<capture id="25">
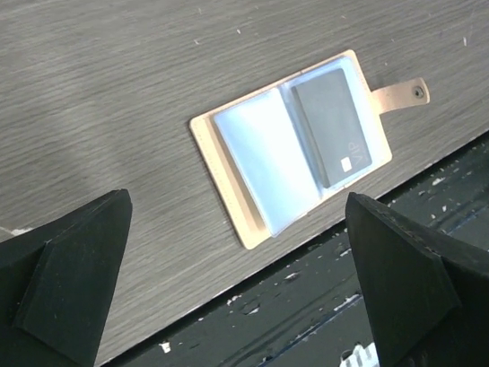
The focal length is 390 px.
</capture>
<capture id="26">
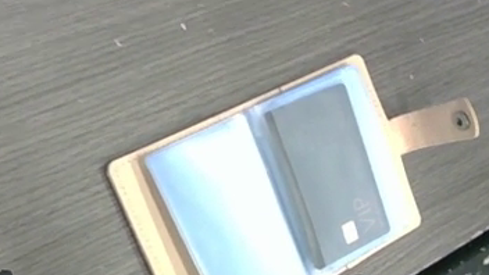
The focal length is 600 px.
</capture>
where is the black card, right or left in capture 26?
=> right
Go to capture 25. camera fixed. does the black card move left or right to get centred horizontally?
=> left
